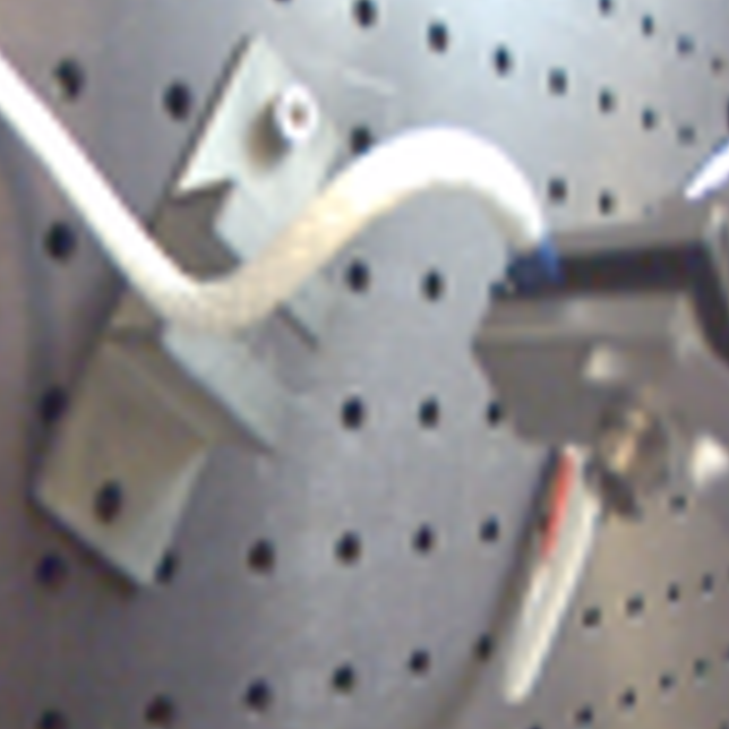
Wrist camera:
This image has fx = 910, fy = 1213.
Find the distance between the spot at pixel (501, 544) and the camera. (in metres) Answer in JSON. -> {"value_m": 0.242}
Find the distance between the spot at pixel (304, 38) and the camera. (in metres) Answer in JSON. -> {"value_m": 0.198}
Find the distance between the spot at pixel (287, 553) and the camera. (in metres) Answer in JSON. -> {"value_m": 0.198}
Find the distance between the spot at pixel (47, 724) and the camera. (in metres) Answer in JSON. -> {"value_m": 0.170}
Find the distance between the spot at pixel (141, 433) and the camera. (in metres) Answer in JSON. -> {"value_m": 0.172}
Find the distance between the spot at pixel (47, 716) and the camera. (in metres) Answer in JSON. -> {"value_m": 0.171}
